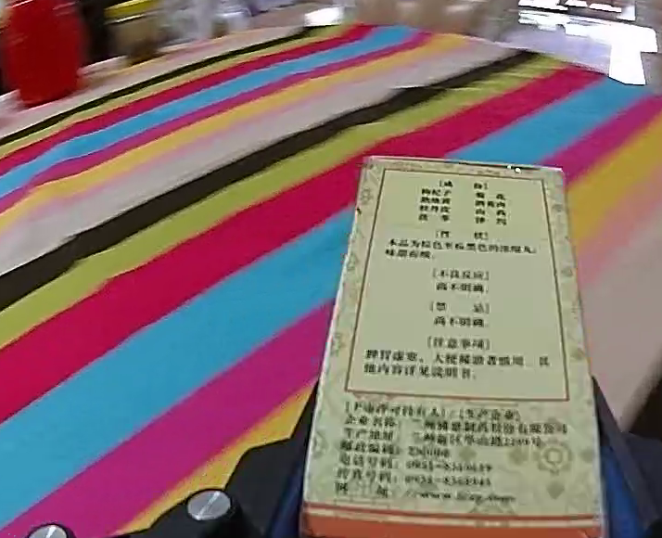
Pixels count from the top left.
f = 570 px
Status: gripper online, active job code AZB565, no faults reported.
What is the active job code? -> AZB565
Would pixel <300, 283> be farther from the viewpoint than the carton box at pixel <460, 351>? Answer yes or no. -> Yes.
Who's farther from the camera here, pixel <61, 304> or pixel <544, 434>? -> pixel <61, 304>
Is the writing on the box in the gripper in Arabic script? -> No, the writing on the box is mostly in Chinese characters.
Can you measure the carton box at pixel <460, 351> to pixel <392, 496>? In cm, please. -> 3.1
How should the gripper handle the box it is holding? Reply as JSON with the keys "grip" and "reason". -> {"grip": "gentle, on two opposite sides", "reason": "a thin cardboard box can be crushed if squeezed hard"}
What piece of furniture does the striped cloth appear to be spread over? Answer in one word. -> Table
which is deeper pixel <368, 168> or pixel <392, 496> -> pixel <368, 168>
